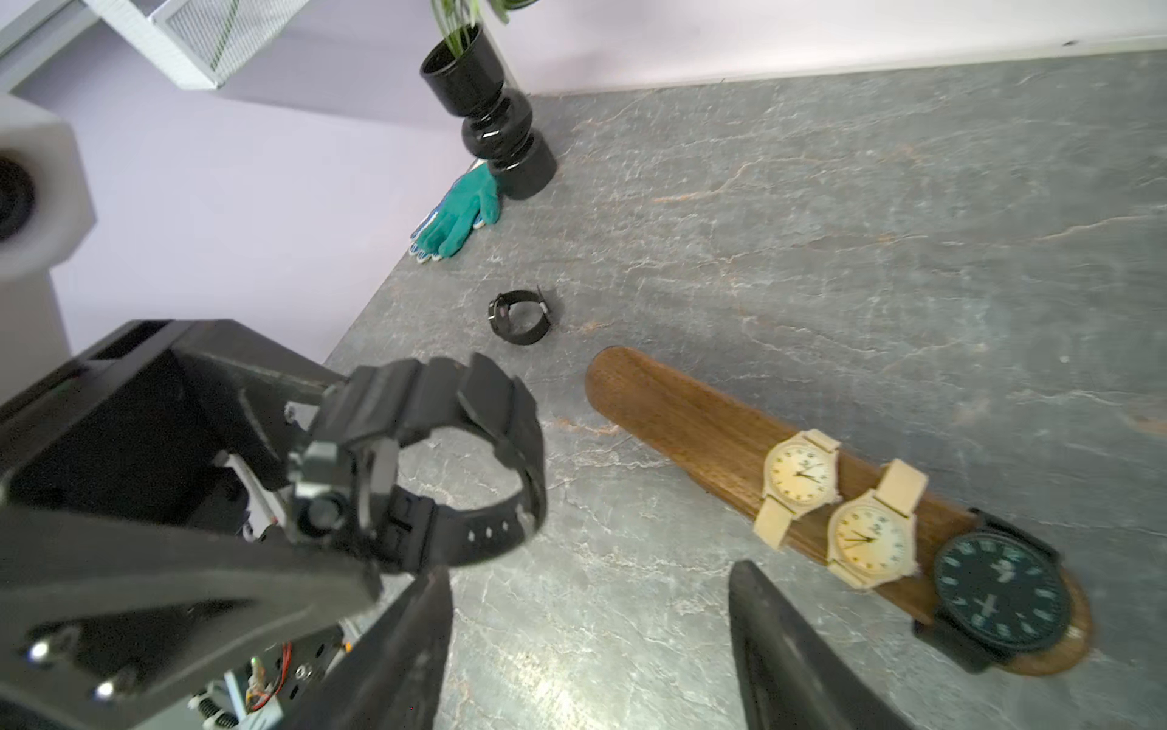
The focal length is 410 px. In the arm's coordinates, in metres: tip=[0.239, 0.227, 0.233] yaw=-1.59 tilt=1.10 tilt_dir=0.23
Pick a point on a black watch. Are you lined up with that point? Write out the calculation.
Black watch: at (1003, 614)
Spot straight below the gripper: (732, 624)
Error right in the picture ≈ 0.113 m
Error up in the picture ≈ 0.000 m
Picture right, in the arm's axes = (cos(yaw), sin(yaw)) = (cos(-1.59), sin(-1.59)) = (-0.019, -1.000)
Picture up, in the arm's axes = (-sin(yaw), cos(yaw)) = (1.000, -0.019)
Move = error right * picture right + error up * picture up = 0.113 * (-0.019, -1.000) + 0.000 * (1.000, -0.019) = (-0.002, -0.113) m
New position = tip + move = (0.239, 0.227) + (-0.002, -0.113) = (0.237, 0.114) m
Distance to move = sqrt((-0.002)^2 + (-0.113)^2) = 0.113 m
Lined up (within 0.02 m)? 0.113 >= 0.02, so no
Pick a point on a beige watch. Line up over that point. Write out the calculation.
Beige watch: at (873, 523)
Spot straight below the gripper: (732, 624)
Error right in the picture ≈ 0.079 m
Error up in the picture ≈ 0.034 m
Picture right, in the arm's axes = (cos(yaw), sin(yaw)) = (cos(-1.59), sin(-1.59)) = (-0.019, -1.000)
Picture up, in the arm's axes = (-sin(yaw), cos(yaw)) = (1.000, -0.019)
Move = error right * picture right + error up * picture up = 0.079 * (-0.019, -1.000) + 0.034 * (1.000, -0.019) = (0.032, -0.080) m
New position = tip + move = (0.239, 0.227) + (0.032, -0.080) = (0.271, 0.147) m
Distance to move = sqrt(0.032^2 + (-0.080)^2) = 0.086 m
Lined up before moving (within 0.02 m)? 0.086 >= 0.02, so no
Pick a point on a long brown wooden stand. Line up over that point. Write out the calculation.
Long brown wooden stand: at (719, 437)
Spot straight below the gripper: (732, 624)
Error right in the picture ≈ 0.019 m (measured parallel to the ground, though from here the point appears left of the landing spot)
Error up in the picture ≈ 0.083 m
Picture right, in the arm's axes = (cos(yaw), sin(yaw)) = (cos(-1.59), sin(-1.59)) = (-0.019, -1.000)
Picture up, in the arm's axes = (-sin(yaw), cos(yaw)) = (1.000, -0.019)
Move = error right * picture right + error up * picture up = 0.019 * (-0.019, -1.000) + 0.083 * (1.000, -0.019) = (0.083, -0.021) m
New position = tip + move = (0.239, 0.227) + (0.083, -0.021) = (0.322, 0.206) m
Distance to move = sqrt(0.083^2 + (-0.021)^2) = 0.086 m
Lined up before moving (within 0.02 m)? 0.086 >= 0.02, so no
